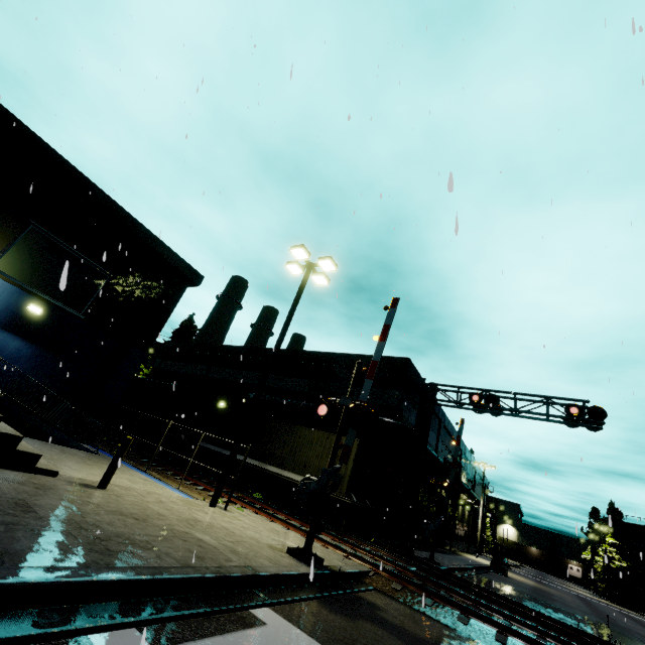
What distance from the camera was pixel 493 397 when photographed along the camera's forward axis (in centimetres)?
1667

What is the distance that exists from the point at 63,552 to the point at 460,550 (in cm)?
4541

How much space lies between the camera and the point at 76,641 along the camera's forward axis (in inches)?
115

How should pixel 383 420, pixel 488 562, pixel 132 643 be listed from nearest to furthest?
pixel 132 643 < pixel 383 420 < pixel 488 562

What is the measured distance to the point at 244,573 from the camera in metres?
5.21

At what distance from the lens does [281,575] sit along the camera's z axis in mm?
5934

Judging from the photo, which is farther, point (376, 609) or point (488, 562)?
point (488, 562)

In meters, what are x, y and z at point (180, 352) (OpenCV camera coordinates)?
(-16.18, 3.40, 36.84)

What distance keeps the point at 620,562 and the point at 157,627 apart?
75.6 metres

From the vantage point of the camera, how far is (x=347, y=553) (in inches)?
385

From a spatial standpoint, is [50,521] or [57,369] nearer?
[50,521]

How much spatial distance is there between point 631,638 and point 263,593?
23799 millimetres

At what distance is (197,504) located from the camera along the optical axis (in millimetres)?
9734

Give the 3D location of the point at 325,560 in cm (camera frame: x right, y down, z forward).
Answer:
(6, 613, 829)

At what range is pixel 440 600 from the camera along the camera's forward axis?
8211 millimetres

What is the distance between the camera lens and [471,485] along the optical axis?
4375 centimetres

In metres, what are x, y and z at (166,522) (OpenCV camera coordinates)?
(-3.22, 4.13, 6.66)

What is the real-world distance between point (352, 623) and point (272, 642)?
7.41ft

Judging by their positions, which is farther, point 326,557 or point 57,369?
point 57,369

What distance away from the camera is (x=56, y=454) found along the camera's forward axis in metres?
10.4

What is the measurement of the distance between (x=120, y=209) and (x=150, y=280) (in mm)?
4058

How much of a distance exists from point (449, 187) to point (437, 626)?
31.2ft

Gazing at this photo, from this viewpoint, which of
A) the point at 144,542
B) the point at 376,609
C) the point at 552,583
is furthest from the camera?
the point at 552,583
